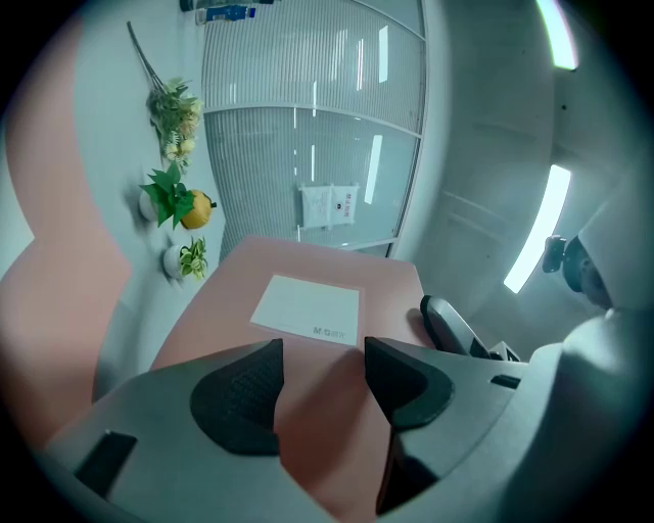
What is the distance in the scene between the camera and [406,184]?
1.34 meters

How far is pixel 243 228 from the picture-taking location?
1026mm

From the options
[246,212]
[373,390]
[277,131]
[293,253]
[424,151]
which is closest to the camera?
[373,390]

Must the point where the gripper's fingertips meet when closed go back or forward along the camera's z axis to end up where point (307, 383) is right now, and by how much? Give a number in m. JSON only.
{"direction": "back", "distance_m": 0.025}

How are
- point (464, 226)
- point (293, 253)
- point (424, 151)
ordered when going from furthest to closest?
point (464, 226), point (424, 151), point (293, 253)

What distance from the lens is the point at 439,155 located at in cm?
126.2

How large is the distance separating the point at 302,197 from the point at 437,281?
2273 mm

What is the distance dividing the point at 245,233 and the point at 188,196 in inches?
36.43

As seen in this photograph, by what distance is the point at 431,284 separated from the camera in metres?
2.17

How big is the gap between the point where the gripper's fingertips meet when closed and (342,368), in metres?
0.03

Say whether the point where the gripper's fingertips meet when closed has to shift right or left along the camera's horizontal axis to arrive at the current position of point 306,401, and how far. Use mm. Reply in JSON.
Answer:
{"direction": "left", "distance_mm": 20}

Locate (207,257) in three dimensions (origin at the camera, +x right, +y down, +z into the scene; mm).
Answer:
(-376, -17, 426)

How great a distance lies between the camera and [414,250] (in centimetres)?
201.1

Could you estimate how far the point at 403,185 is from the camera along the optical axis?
4.389 feet

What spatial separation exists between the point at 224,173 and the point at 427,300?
3.704ft

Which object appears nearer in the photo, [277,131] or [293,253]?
[293,253]

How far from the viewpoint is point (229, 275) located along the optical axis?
12.6 cm

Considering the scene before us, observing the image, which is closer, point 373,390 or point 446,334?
point 373,390

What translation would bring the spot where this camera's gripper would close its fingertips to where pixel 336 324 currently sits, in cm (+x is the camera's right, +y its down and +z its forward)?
(0.0, -0.8, 0.0)

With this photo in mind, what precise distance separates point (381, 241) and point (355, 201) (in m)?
0.61

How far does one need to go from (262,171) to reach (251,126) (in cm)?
28.6

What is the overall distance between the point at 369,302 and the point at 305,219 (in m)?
1.11

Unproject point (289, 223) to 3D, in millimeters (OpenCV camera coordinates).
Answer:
(-273, -308, 1147)

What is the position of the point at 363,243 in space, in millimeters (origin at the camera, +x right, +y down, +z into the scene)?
(388, -201, 1547)

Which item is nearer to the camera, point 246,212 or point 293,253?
point 293,253

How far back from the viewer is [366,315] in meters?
0.13

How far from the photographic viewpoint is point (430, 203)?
5.296ft
